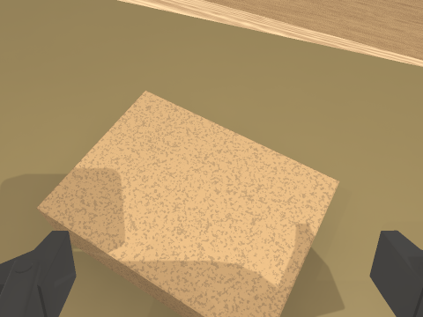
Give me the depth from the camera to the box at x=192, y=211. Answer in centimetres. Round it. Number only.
17
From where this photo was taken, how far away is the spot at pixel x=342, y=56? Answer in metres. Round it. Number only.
0.29
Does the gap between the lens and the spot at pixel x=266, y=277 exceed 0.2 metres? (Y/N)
N
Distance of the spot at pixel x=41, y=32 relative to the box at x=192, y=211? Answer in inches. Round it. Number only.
9
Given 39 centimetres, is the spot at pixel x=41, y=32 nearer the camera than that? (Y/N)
Y
